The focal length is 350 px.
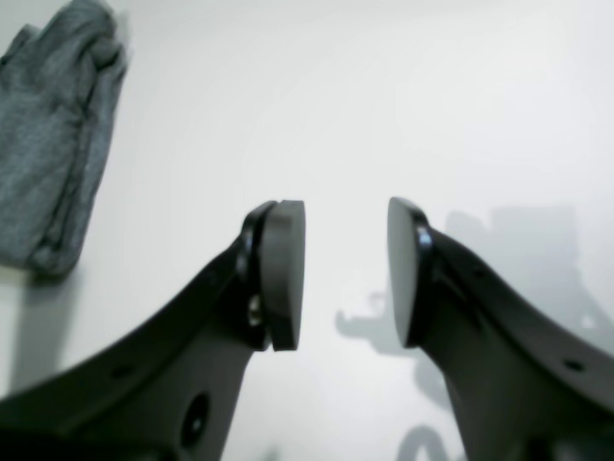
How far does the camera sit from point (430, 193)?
23.0cm

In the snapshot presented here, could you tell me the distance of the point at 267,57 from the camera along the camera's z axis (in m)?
0.295

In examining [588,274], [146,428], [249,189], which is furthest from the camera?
[249,189]

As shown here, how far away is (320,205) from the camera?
0.248 metres

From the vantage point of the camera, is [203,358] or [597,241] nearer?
[203,358]

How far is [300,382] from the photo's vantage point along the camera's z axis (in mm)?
227

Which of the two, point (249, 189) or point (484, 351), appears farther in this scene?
point (249, 189)

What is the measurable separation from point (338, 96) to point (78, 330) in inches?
10.60

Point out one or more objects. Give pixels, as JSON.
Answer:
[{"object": "T-shirt", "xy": [36, 140]}]

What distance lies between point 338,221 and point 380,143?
6.5cm

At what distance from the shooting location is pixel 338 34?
278 millimetres

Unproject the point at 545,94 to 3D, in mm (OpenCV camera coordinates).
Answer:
(161, -92, 220)

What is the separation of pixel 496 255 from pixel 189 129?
25.4 cm

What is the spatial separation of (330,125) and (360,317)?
0.142 m

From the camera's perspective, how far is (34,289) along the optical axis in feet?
1.020

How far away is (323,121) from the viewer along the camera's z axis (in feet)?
0.875

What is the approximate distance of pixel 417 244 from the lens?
82mm

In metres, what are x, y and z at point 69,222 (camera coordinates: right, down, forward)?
(-0.196, -0.007, 0.311)
